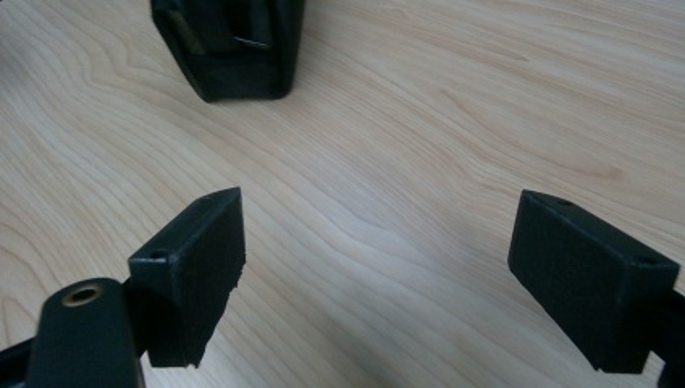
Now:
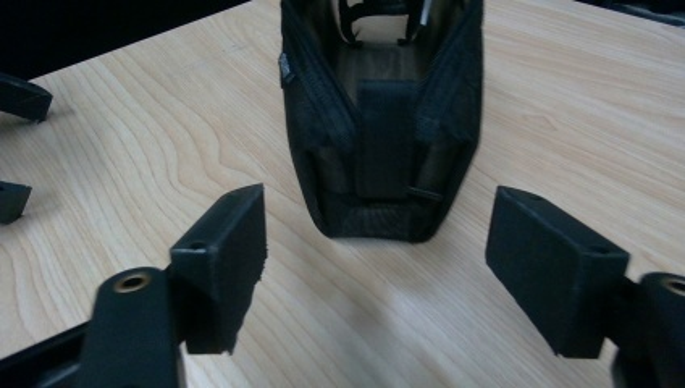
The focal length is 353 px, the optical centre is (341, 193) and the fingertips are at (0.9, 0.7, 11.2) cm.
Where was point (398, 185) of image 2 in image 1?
[222, 30]
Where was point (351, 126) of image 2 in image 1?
out of view
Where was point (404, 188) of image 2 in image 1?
[230, 35]
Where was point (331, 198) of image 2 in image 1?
[198, 62]
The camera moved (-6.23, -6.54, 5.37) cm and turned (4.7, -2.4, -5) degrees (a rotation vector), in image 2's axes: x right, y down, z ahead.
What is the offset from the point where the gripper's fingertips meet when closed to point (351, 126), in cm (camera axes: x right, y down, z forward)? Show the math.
In image 1: out of view, so can't triangulate
Depth ≈ 12.7 cm
Right of the camera = (x - centre x) * depth / focal length = (351 - 341) * 12.7 / 353 = 0.4 cm
Down from the camera = (y - centre y) * depth / focal length = (126 - 193) * 12.7 / 353 = -2.4 cm
Offset = (right, down, depth) - fingertips = (0.4, -2.4, 12.7) - (0.9, 0.7, 11.2) = (-0.5, -3.1, 1.5) cm
If I closed now, would that point be between the fingertips? no
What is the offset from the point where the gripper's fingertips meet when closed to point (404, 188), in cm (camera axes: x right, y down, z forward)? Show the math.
In image 1: (230, 35)
Lens distortion: small
Corrected for the turn = (230, 35) rotated by (-4.7, 2.4, 5) degrees = (262, 62)
Parallax in x = 262 - 404 = -142 px
Pixels from centre = 262 - 341 = -79 px
Depth = (focal length * move right - pixels from centre * move ahead) / parallax = (353 * (-6.23) - (-79) * 5.37) / (-142) = (-2199.19 - (-424.23)) / (-142) = -1774.96 / (-142) = 12.5 cm
Right of the camera = (x - centre x) * depth / focal length = (404 - 341) * 12.5 / 353 = 2.2 cm
Down from the camera = (y - centre y) * depth / focal length = (188 - 193) * 12.5 / 353 = -0.2 cm
Offset = (right, down, depth) - fingertips = (2.2, -0.2, 12.5) - (0.9, 0.7, 11.2) = (1.3, -0.9, 1.3) cm
If I closed now, would that point be between the fingertips? maybe
